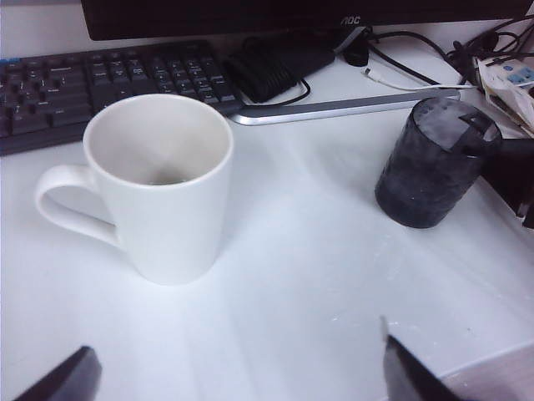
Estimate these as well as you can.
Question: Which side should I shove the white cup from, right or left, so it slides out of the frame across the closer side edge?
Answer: right

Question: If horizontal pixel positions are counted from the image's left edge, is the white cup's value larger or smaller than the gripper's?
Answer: smaller

